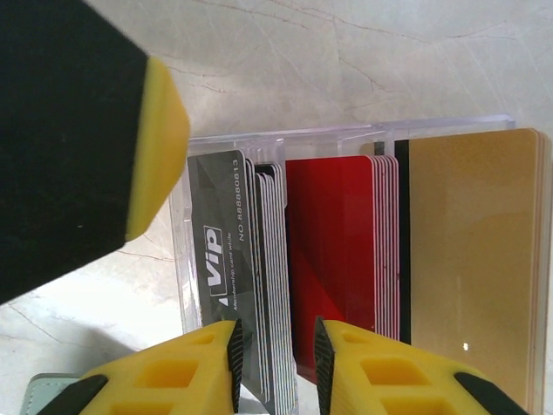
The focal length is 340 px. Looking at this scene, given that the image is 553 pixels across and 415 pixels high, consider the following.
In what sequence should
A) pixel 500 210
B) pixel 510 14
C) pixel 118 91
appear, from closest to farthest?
pixel 118 91
pixel 500 210
pixel 510 14

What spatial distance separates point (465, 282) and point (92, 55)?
0.113 metres

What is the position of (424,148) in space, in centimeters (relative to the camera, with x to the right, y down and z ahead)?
(4.7, -1.9, 10.8)

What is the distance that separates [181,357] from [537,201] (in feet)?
0.329

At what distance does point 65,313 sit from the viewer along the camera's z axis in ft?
0.548

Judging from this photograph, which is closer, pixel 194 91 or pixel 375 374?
pixel 375 374

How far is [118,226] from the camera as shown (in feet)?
0.212

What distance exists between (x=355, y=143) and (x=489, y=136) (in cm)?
6.7

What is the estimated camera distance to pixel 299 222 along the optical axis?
120mm

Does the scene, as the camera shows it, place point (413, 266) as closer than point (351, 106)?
Yes

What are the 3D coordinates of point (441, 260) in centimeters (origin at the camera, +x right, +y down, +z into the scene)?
(5.2, 1.7, 10.9)

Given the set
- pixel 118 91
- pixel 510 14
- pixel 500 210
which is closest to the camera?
pixel 118 91

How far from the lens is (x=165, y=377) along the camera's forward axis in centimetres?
7.1

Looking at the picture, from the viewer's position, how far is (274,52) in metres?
0.154

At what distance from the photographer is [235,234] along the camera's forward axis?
0.366ft

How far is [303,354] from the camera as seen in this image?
0.120m

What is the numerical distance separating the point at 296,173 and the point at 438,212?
0.047m

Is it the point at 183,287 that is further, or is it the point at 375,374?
the point at 183,287

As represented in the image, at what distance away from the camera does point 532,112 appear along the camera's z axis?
161mm

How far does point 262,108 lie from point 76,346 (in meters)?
0.149

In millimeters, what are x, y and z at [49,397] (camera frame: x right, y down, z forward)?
(-100, 84, 147)

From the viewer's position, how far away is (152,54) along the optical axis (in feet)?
0.501

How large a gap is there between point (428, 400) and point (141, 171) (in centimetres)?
6.5
